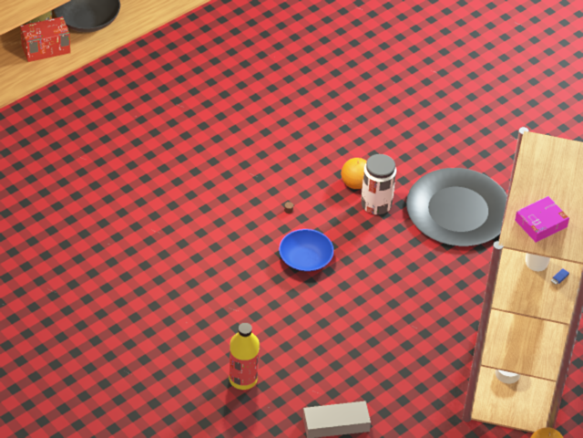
object width the bottle: 0.2 feet.
the jar measured length: 0.5 feet.
